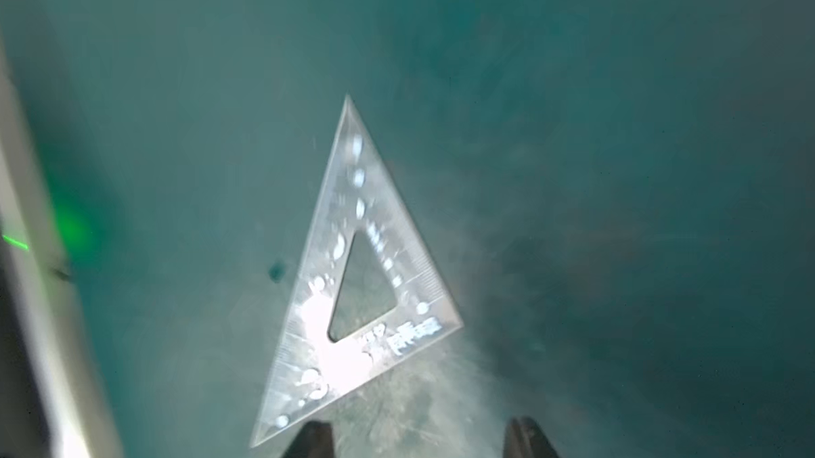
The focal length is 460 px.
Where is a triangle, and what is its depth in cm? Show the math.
Position in the image: (323, 367)
Endpoints: (299, 272), (459, 316)
Size in the image = √((459 − 299)² + (316 − 272)²) = 166 px
Physical size ≈ 6.3 cm
Distance = focal length × physical size ÷ size in the image = 460 × 6.3 ÷ 166 = 17.5 cm
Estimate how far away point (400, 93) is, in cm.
17.7
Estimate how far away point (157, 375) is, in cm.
18.5
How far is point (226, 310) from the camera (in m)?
0.182
